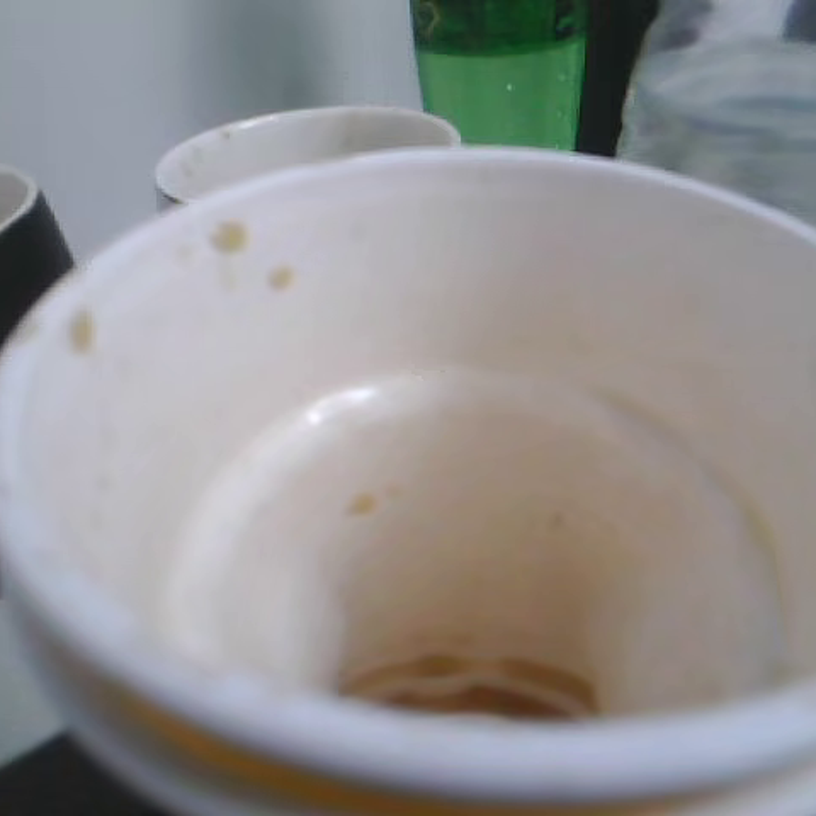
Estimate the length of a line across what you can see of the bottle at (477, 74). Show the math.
Real size: about 5.5 cm
Edge pixels: (420, 74), (582, 74)
Apparent size = 582 - 420 = 162 px
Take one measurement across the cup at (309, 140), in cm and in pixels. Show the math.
Real size: about 7.9 cm
Edge pixels: (155, 175), (427, 115)
Apparent size = sqrt((427 - 155)^2 + (175 - 115)^2) = 279 px
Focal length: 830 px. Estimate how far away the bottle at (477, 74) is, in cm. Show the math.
Depth = focal length * real size / apparent size = 830 * 5.5 / 162 = 28.2 cm
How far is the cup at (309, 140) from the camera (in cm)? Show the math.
Depth = focal length * real size / apparent size = 830 * 7.9 / 279 = 23.5 cm
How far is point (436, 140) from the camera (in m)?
0.234
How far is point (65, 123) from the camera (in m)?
0.313
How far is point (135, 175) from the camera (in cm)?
33.7
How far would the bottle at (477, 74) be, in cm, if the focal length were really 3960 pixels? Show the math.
Depth = focal length * real size / apparent size = 3960 * 5.5 / 162 = 134.4 cm
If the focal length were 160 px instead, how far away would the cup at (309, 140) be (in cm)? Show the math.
Depth = focal length * real size / apparent size = 160 * 7.9 / 279 = 4.5 cm
